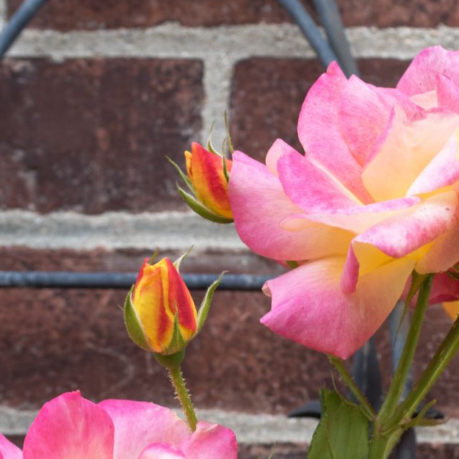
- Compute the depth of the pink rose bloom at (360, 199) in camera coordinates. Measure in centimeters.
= 50.0
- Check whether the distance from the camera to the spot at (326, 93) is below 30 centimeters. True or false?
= False
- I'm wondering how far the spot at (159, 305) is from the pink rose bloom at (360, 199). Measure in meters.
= 0.077
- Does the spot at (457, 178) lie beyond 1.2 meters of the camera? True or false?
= False
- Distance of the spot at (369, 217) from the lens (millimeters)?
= 474
